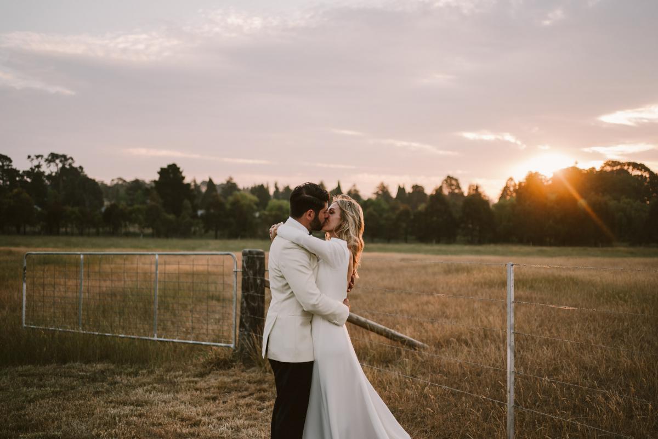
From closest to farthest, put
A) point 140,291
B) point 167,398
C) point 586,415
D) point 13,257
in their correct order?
point 586,415 < point 167,398 < point 140,291 < point 13,257

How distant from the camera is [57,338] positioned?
8133mm

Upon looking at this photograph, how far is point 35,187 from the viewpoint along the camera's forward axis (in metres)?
70.8

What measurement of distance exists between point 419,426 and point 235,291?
3.35m

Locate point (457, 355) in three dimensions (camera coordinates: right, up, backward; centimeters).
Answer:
(194, -206, -703)

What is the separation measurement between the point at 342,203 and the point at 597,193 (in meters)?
63.8

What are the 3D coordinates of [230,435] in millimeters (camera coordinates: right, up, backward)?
(-1033, -2269, -4867)

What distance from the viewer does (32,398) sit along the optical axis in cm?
588

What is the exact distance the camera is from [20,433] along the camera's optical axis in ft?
15.8

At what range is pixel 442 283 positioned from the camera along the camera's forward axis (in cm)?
1609

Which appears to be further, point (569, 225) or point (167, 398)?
point (569, 225)

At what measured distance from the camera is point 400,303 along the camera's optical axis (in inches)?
491

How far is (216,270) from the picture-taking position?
984 inches

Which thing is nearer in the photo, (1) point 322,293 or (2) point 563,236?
(1) point 322,293

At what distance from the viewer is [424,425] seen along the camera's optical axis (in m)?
4.99

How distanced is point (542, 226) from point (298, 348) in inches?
2927

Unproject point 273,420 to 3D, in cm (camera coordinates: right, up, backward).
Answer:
(-43, -154, -354)

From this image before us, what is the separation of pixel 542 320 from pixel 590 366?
9.38 feet

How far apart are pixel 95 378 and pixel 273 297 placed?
186 inches

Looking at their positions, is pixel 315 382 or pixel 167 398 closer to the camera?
pixel 315 382

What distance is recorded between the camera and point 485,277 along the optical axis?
16.1 m

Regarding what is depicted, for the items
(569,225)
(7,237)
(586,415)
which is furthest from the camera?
(569,225)

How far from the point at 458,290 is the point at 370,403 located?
1121cm
